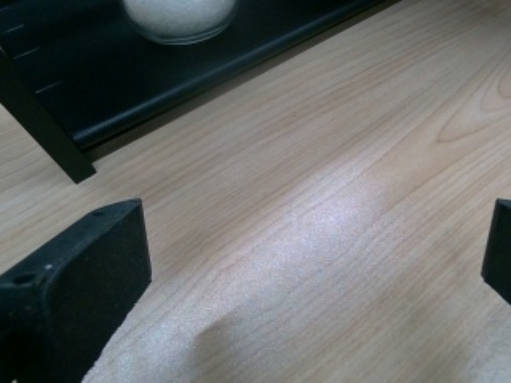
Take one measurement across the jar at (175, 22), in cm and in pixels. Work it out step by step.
Physical size ≈ 5.2 cm
Edge pixels: (131, 22), (229, 22)
Apparent size = 229 − 131 = 98 px
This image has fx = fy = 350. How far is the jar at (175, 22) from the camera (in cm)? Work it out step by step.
Depth = focal length × physical size / apparent size = 350 × 5.2 / 98 = 18.6 cm
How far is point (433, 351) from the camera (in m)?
0.10
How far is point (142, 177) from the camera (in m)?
0.15
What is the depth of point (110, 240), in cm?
7.2
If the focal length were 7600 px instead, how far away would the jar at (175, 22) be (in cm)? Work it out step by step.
Depth = focal length × physical size / apparent size = 7600 × 5.2 / 98 = 403.3 cm
